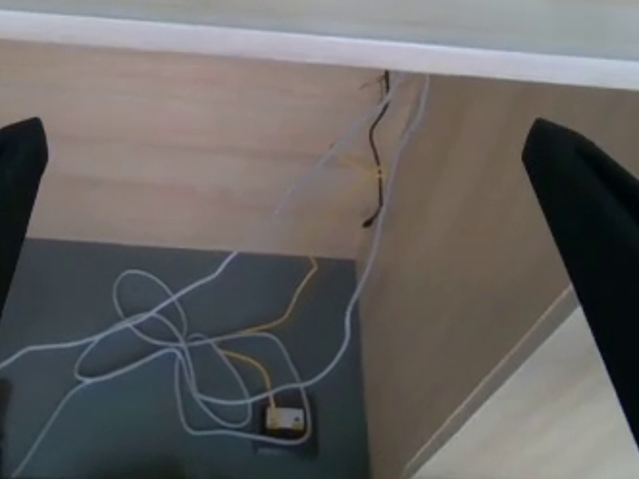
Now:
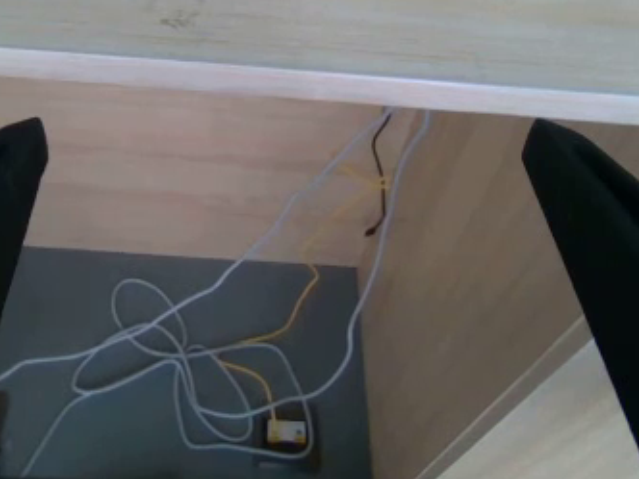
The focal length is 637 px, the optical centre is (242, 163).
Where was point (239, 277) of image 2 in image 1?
[237, 267]
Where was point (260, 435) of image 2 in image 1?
[259, 422]
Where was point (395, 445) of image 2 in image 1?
[392, 430]
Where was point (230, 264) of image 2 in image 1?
[228, 254]
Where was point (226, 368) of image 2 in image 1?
[225, 356]
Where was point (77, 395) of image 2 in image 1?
[79, 382]
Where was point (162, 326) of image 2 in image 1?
[162, 314]
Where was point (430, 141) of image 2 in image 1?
[425, 128]
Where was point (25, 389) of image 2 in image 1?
[28, 376]
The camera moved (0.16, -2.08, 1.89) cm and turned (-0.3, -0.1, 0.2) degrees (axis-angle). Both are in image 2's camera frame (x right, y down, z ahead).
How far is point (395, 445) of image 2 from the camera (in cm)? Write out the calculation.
Match in image 1: (392, 430)
Lens distortion: small
Corrected for the turn = (392, 430) rotated by (0.3, 0.1, -0.2) degrees = (394, 426)
Shift in y = 426 − 445 = -19 px
Pixels from centre = 426 − 163 = 263 px
Depth = (focal length × move down − pixels from centre × move ahead) ÷ shift = (637 × (-2.08) − 263 × 1.89) ÷ (-19) = (-1324.96 − 497.07) ÷ (-19) = -1822.03 ÷ (-19) = 95.9 cm
